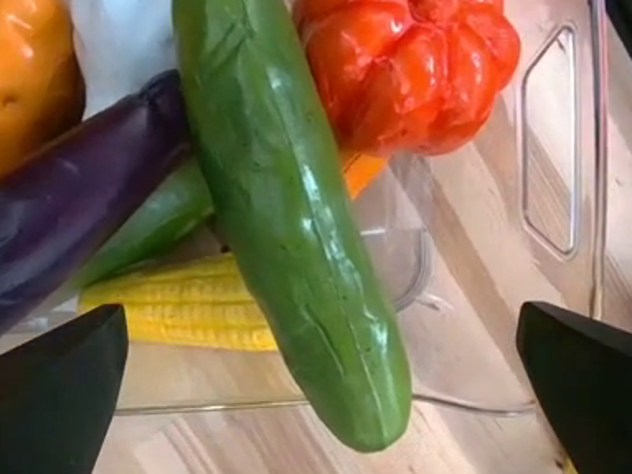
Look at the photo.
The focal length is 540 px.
So the gripper's too far from the orange pumpkin — which way should it move in the image, up or down?
=> up
Which way should someone move the eggplant so it appears centred left-to-right in the photo, with the camera unchanged?
=> right
Taking the cucumber as reference, does the eggplant lie to the right or left of it in the picture?
=> left
The direction from the eggplant to the orange pumpkin in the image: down or up?
=> up
To get to the orange pumpkin, what vertical direction in the photo does the cucumber need to move in?
=> up
Horizontally in the image, which side of the gripper is the orange pumpkin on?
=> right
